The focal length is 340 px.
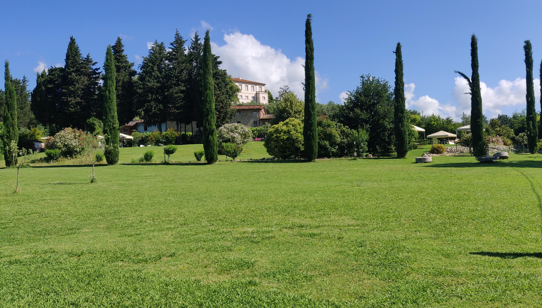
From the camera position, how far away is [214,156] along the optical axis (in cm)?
2423

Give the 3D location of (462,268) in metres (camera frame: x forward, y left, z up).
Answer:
(4.14, -2.31, -1.38)

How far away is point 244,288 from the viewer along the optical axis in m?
3.79

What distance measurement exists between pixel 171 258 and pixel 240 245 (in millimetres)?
1058

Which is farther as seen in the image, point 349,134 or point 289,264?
point 349,134

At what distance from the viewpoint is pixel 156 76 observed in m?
43.9

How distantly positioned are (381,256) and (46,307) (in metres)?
3.94

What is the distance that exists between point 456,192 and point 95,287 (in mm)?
8973

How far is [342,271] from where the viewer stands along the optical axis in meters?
4.18

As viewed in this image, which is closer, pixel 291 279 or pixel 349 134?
pixel 291 279

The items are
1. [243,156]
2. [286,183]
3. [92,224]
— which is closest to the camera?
[92,224]

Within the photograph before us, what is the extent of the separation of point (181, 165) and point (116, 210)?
1551 centimetres

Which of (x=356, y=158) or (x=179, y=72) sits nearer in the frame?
(x=356, y=158)

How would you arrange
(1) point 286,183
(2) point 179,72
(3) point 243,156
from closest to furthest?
(1) point 286,183, (3) point 243,156, (2) point 179,72

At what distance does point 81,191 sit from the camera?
11.4 m

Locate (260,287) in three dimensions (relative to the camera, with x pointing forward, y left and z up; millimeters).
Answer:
(3797, 122, -1479)

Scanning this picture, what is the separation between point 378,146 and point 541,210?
23006 millimetres

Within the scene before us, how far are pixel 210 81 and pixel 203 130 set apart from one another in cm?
349

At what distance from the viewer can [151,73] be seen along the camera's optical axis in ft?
145

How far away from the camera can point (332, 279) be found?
3.96 m

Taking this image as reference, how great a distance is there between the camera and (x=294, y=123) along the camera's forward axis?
26.6 m

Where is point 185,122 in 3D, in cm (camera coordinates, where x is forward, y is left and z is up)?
(4569, 1138, 414)

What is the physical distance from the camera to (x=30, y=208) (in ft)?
27.8
